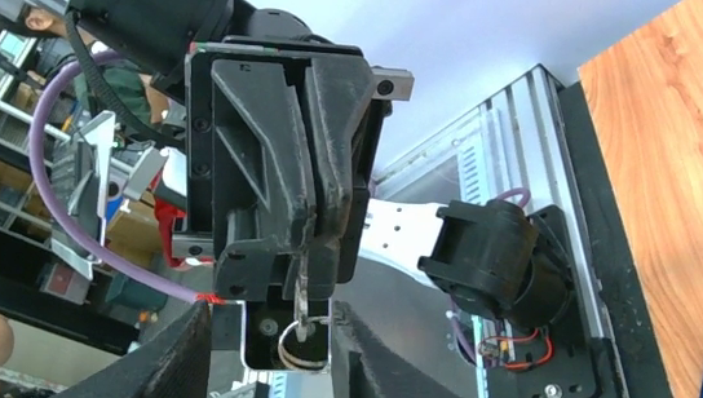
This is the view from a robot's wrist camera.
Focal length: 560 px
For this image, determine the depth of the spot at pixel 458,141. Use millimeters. 767 millimeters
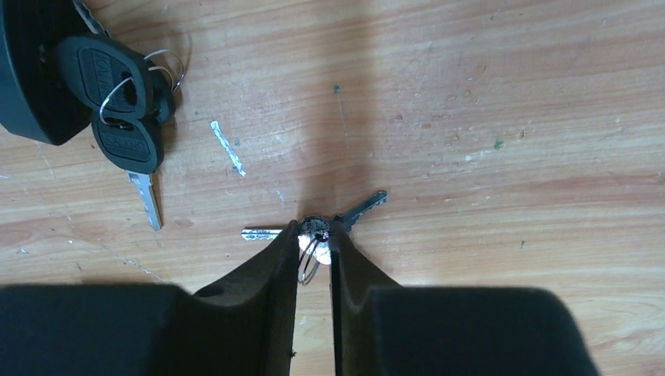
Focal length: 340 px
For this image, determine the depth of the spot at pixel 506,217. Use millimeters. 149 millimeters
